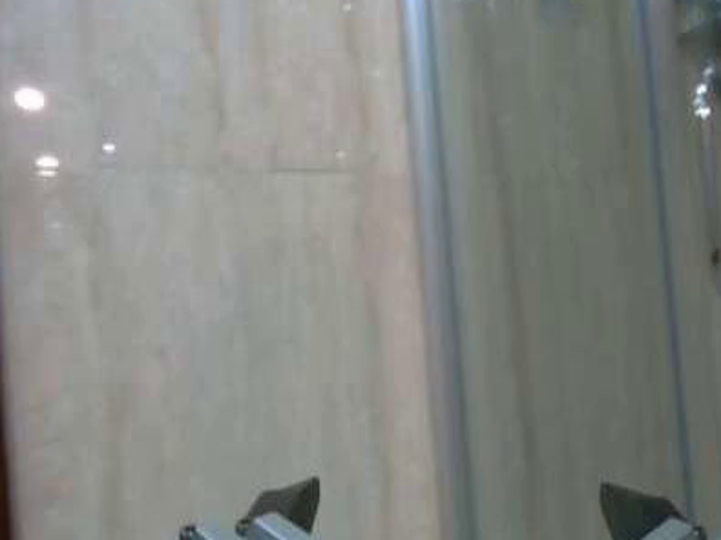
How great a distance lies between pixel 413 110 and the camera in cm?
85.5

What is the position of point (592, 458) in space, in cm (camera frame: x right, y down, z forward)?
(25.2, 15.3, 61.9)

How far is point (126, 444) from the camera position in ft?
2.261

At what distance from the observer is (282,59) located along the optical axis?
79.4 centimetres

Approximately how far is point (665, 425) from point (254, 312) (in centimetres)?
47.6

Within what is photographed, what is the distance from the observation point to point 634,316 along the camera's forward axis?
22.01 inches

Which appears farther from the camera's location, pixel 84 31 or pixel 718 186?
pixel 84 31

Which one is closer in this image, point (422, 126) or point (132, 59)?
point (132, 59)

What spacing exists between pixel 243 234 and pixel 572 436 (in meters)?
0.431

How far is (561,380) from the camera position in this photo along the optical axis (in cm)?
65.9

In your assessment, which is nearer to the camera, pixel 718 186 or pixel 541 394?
pixel 718 186

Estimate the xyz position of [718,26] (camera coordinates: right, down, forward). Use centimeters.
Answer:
(31.1, -16.0, 49.1)

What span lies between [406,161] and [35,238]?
1.485 ft

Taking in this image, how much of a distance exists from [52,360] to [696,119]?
657mm

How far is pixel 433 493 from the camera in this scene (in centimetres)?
82.9

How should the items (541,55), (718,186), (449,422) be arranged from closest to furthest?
(718,186)
(541,55)
(449,422)

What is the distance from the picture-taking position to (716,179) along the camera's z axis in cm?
46.6

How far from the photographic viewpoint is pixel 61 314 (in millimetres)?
676

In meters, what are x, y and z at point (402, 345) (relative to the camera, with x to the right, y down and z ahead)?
(0.061, 0.078, 0.827)

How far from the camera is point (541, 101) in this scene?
2.258 feet

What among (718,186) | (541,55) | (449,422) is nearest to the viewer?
(718,186)

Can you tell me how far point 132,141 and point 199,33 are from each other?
0.424 feet

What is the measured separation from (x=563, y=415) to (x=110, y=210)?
536mm
